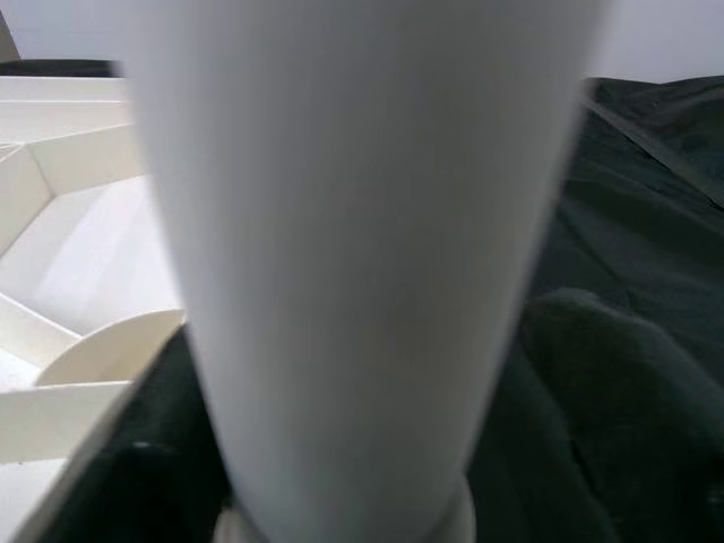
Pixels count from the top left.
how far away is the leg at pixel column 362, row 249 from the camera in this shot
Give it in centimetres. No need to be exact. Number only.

4

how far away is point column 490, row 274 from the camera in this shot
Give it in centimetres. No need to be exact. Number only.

5

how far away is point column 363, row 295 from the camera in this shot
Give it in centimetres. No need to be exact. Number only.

5

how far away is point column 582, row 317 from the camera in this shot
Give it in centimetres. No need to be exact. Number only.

8

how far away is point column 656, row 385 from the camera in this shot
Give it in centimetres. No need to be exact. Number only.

6

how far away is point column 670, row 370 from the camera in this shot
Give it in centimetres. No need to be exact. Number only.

6

